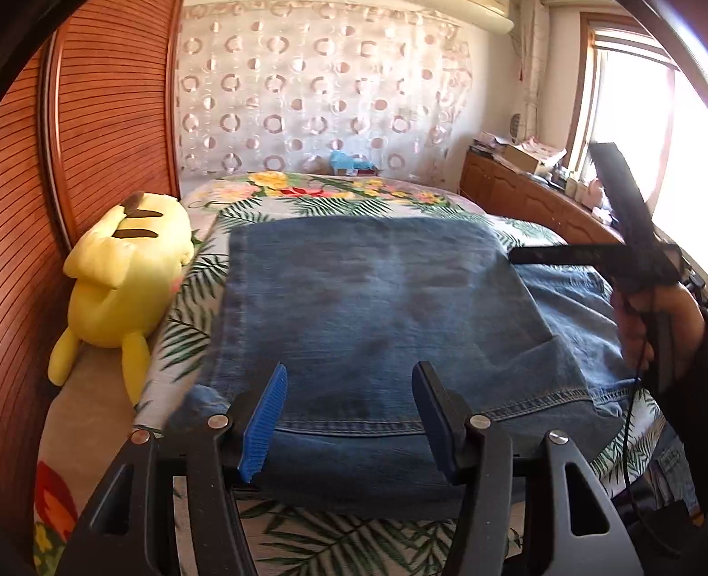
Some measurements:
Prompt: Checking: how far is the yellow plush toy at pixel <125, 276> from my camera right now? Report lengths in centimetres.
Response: 32.9 cm

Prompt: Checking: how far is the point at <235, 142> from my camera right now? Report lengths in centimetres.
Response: 166.1 cm

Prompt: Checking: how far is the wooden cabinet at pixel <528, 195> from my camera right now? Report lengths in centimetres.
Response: 144.5 cm

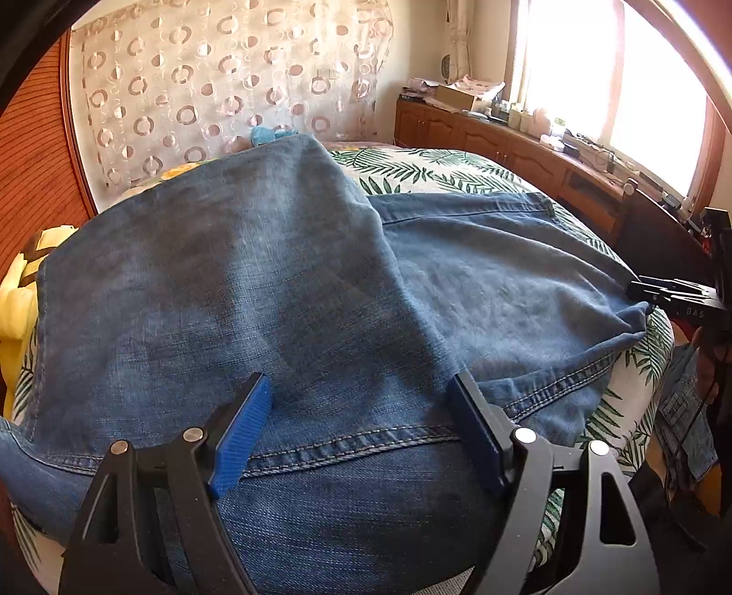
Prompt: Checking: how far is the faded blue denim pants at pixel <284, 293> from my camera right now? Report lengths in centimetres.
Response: 13.0 cm

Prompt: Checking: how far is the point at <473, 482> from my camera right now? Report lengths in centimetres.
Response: 8.2 cm

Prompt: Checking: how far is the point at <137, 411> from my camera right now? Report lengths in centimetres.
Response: 8.6 cm

